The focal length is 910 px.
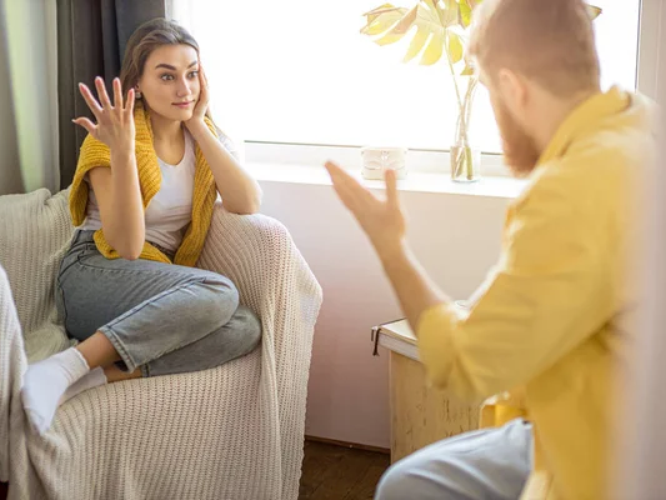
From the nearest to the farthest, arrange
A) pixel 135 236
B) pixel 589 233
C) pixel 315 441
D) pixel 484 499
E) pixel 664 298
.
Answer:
pixel 664 298
pixel 589 233
pixel 484 499
pixel 135 236
pixel 315 441

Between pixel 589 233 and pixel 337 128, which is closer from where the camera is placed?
pixel 589 233

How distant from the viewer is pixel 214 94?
7.65 feet

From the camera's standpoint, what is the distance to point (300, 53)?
2.58 metres

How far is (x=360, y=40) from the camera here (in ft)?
8.18

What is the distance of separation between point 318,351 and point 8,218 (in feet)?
2.67

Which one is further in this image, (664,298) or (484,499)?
(484,499)

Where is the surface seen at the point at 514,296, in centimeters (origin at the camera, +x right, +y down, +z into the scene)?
(17, 4, 87)

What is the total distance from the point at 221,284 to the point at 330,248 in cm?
50

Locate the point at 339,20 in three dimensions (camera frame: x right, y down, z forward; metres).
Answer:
(0.02, -0.63, 2.50)

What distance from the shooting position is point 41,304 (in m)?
1.99

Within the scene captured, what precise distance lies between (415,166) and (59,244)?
3.11 feet

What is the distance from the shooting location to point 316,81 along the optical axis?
2581 millimetres

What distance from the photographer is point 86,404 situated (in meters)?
1.62

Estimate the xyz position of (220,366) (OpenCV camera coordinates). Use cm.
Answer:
(-22, 23, 178)

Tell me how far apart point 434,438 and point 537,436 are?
0.86 meters

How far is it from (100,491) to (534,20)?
3.82 ft

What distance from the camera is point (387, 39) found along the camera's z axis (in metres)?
2.10

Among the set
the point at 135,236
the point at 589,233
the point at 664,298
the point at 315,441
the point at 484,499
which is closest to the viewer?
the point at 664,298

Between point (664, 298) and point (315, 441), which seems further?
point (315, 441)

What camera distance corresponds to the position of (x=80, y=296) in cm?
186

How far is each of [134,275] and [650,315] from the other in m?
1.40

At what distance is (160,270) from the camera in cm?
183
